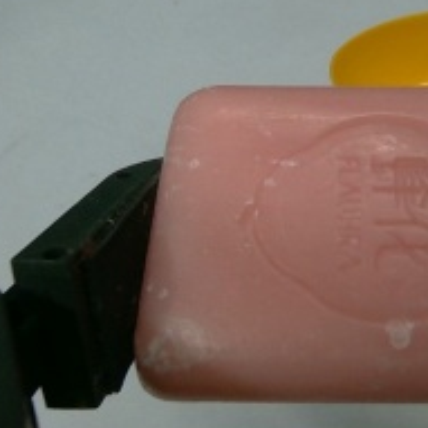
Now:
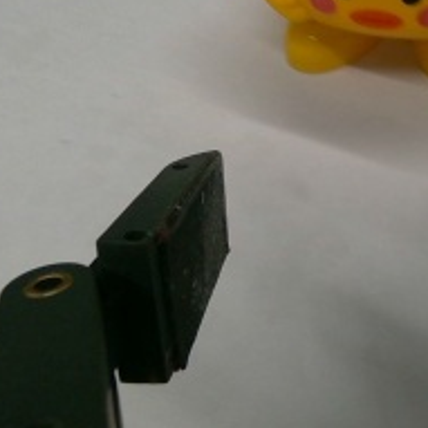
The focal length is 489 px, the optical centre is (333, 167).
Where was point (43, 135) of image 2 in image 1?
hidden
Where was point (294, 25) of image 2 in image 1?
hidden
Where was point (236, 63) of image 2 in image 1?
hidden
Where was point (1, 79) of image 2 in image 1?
hidden
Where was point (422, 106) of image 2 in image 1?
out of view
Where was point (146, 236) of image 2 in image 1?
on the gripper
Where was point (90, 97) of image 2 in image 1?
hidden
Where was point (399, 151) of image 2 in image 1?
out of view
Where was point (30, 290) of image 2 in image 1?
on the gripper
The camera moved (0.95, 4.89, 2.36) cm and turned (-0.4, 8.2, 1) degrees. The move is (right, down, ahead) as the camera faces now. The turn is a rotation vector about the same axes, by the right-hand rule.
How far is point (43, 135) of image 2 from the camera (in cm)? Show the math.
Match in image 1: hidden, so can't triangulate
Estimated depth ~ 18.9 cm
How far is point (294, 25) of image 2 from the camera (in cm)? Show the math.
Match in image 1: hidden, so can't triangulate
Estimated depth ~ 19.1 cm
